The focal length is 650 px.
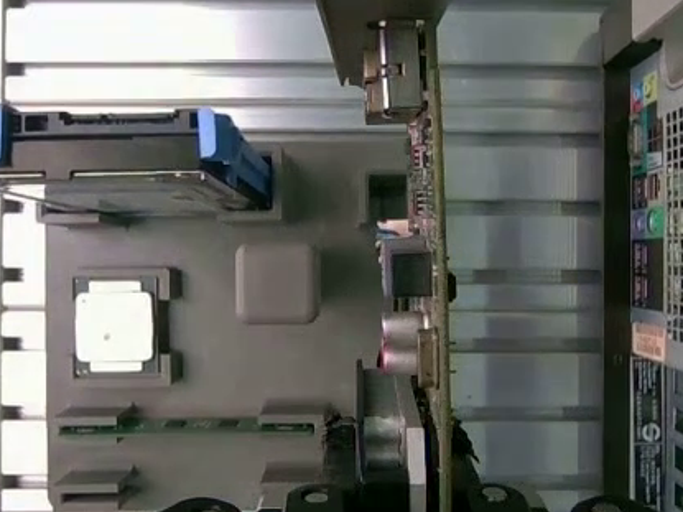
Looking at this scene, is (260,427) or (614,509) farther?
(260,427)

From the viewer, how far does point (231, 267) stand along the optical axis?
36.9 cm

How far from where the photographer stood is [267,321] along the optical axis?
9.04 inches

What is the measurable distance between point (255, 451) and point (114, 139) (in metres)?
0.209

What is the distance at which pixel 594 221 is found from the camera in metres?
0.368

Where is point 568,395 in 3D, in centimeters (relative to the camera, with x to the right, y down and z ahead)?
(13.0, 8.0, 36.7)

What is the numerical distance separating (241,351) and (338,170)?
0.116 meters

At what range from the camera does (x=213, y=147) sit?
21.0 cm

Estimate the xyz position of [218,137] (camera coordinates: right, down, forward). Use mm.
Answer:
(-40, -38, 212)

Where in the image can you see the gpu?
[430, 242]

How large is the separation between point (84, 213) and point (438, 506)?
272 millimetres

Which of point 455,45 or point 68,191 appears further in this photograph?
point 455,45

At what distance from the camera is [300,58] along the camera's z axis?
0.376 meters

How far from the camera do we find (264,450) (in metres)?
0.364

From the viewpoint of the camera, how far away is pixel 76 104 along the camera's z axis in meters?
0.382

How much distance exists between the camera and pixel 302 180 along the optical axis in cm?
36.9

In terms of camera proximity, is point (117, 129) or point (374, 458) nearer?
point (374, 458)

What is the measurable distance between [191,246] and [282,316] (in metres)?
0.157
